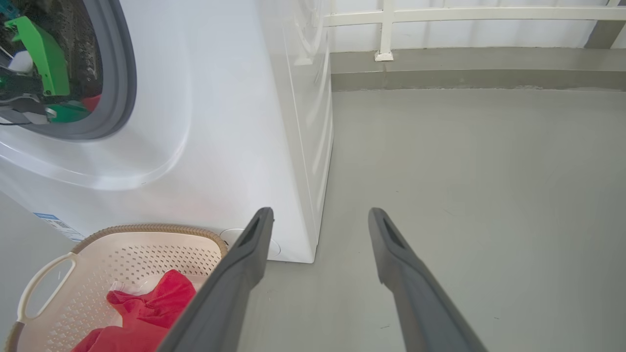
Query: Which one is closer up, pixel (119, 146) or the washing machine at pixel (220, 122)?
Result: Looks like the washing machine at pixel (220, 122).
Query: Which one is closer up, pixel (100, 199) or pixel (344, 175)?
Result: Looks like pixel (100, 199).
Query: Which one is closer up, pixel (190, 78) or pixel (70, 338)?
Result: Looks like pixel (190, 78).
